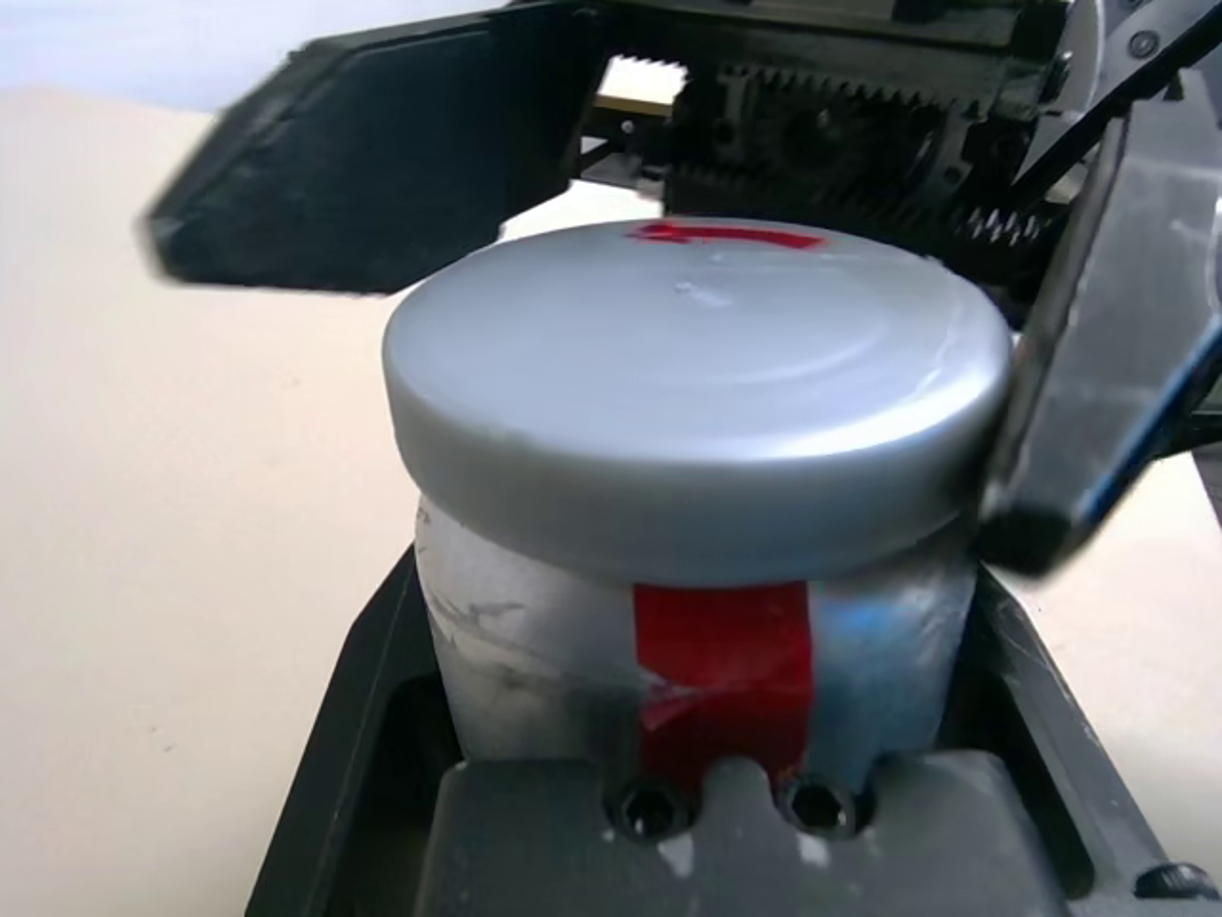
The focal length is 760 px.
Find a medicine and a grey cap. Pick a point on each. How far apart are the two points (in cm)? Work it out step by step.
Medicine: pixel (690, 438), depth ≈ 5.9 cm
Grey cap: pixel (673, 402), depth ≈ 6.3 cm
Offset in the image plane ≈ 0.3 cm
Depth offset = 6.3 − 5.9 = 0.4 cm
Distance = √(offset in the image plane² + depth offset²) = √(0.3² + 0.4²) = 0.5 cm
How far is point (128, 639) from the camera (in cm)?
23.5
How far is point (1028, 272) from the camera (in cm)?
11.3
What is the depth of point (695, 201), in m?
0.136
